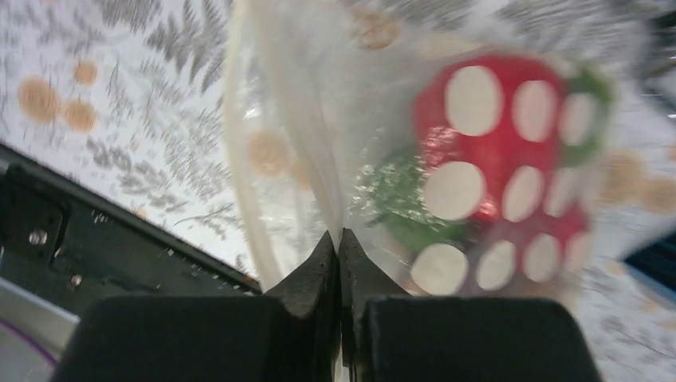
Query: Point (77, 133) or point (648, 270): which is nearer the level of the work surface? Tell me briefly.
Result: Point (77, 133) is lower.
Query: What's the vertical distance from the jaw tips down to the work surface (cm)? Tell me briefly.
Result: The drop is 15.3 cm.
